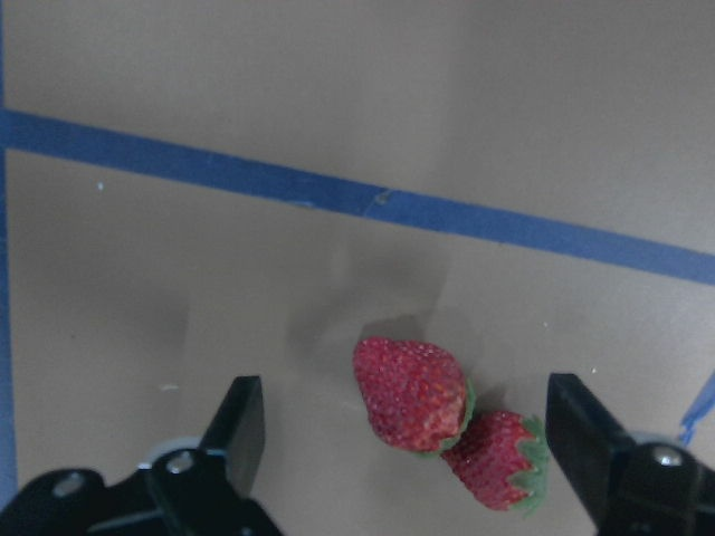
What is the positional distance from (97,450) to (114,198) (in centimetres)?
9.0

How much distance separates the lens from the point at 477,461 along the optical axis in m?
0.163

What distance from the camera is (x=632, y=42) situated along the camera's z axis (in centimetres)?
13.4

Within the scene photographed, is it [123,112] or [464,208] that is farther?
[464,208]

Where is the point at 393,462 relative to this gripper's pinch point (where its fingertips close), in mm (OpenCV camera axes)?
(-2, 33, 31)

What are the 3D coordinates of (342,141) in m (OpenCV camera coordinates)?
(-0.006, -0.033, 0.137)

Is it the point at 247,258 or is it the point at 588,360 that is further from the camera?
the point at 588,360

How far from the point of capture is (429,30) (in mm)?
127

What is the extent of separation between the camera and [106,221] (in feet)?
0.458

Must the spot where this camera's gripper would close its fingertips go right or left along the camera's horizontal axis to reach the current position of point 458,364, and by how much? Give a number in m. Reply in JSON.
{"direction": "right", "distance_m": 0.019}

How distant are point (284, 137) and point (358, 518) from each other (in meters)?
0.148

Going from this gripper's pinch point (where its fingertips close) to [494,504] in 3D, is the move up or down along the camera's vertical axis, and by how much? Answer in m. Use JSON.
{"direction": "down", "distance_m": 0.036}

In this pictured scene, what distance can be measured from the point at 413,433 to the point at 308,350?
42 mm

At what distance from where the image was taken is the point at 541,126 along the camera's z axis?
141 mm

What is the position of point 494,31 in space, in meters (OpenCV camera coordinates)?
(0.032, -0.058, 0.129)

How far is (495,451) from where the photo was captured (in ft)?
0.529

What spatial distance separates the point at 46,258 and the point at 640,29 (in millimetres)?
168

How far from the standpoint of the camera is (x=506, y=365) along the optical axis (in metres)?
0.175

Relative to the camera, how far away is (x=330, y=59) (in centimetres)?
12.8

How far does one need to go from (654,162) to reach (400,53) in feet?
0.261

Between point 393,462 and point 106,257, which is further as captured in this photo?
point 393,462

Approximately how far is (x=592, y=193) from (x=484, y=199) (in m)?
0.032

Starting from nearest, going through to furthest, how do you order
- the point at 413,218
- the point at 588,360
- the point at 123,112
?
1. the point at 123,112
2. the point at 413,218
3. the point at 588,360

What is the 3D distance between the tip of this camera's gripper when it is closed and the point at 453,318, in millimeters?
28

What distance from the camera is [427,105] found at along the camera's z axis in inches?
5.31

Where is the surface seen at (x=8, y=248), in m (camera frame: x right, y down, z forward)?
(-0.096, -0.005, 0.140)

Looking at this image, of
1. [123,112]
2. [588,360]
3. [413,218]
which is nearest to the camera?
[123,112]
